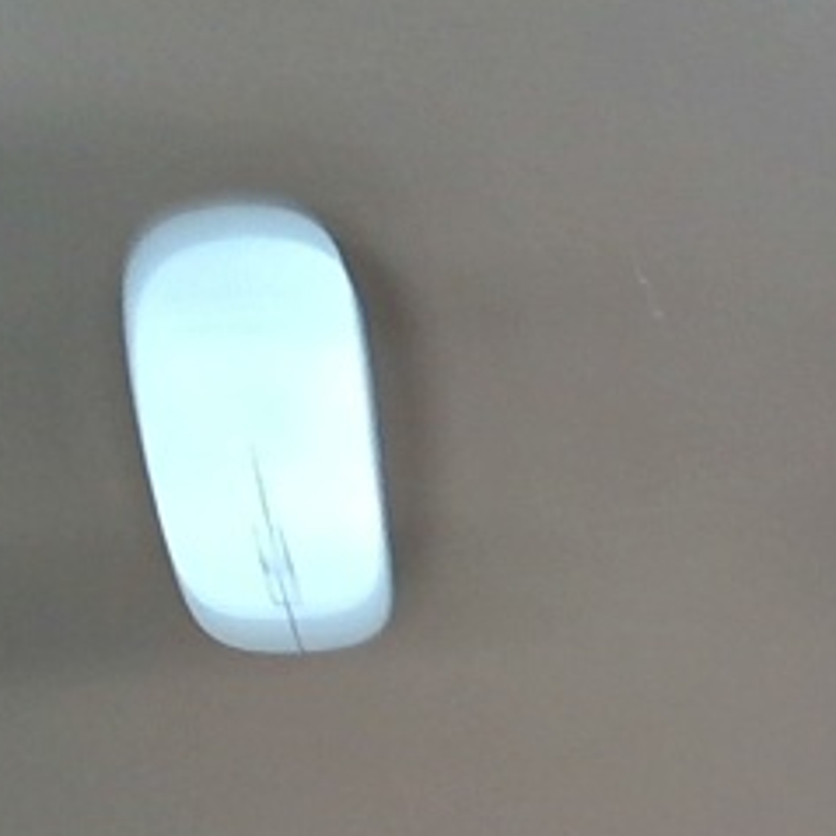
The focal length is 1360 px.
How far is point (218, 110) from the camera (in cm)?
32.4
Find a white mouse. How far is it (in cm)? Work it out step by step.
Pixel: (250, 348)
Opposite edges: (226, 203), (286, 650)
Size in pixels = sqrt((286 - 226)**2 + (650 - 203)**2) = 451 px
Real size ~ 11.9 cm
Depth = focal length * real size / size in pixels = 1360 * 11.9 / 451 = 35.9 cm
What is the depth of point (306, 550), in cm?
36.1
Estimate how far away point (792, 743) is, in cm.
40.8
